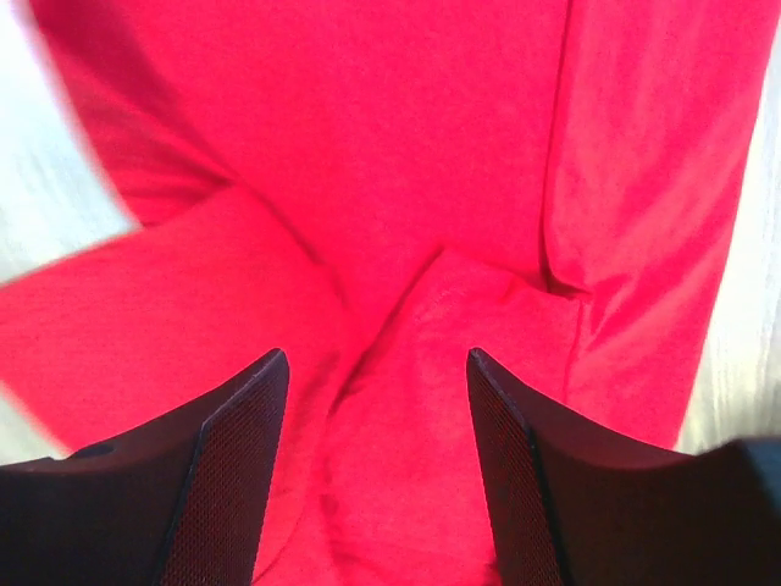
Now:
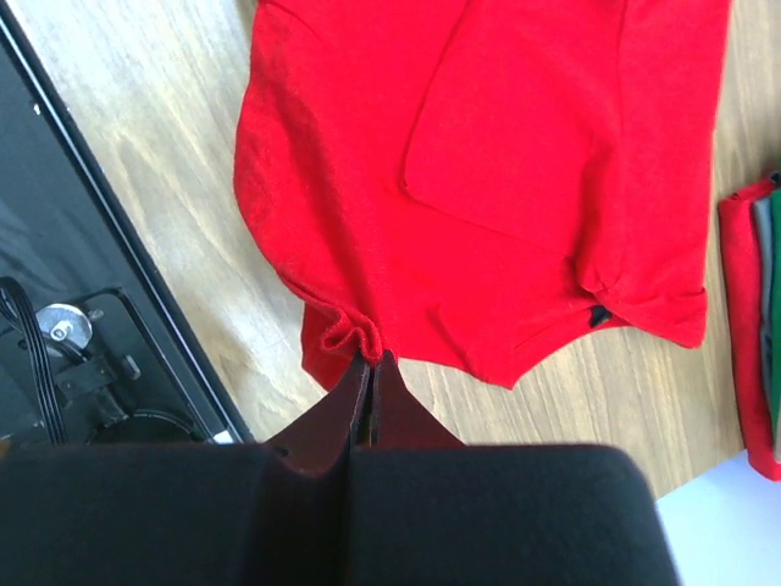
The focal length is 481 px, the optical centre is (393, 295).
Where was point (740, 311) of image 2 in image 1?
out of view
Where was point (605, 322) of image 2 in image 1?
out of view
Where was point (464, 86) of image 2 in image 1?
[377, 414]
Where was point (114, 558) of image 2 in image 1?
on the gripper
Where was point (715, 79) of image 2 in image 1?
[685, 396]
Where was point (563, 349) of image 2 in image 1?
out of view
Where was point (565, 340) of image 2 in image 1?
out of view
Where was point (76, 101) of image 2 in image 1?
out of view
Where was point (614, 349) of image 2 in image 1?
out of view
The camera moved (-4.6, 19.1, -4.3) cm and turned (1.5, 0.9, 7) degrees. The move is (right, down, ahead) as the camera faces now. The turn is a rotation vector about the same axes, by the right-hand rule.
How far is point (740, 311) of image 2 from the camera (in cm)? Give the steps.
Match in image 1: out of view, so can't triangulate
Depth ≈ 38.0 cm
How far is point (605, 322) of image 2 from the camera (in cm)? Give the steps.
Match in image 1: out of view, so can't triangulate
Depth ≈ 36.0 cm
